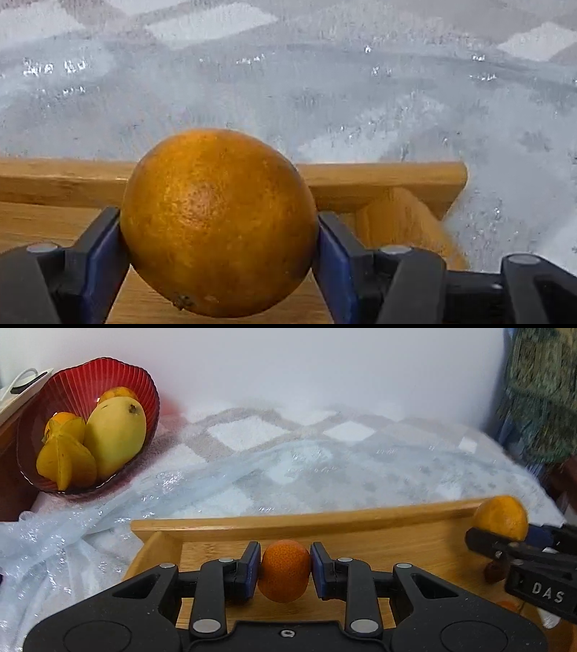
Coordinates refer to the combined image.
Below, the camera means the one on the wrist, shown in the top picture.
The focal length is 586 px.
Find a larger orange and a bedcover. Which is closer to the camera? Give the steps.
Larger orange: at (220, 221), depth ≈ 11.5 cm
Bedcover: at (463, 90), depth ≈ 30.4 cm
Compare the depths: 11.5 < 30.4
Closer: larger orange
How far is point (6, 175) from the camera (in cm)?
23.2
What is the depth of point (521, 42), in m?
0.36
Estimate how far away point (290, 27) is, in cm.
39.7
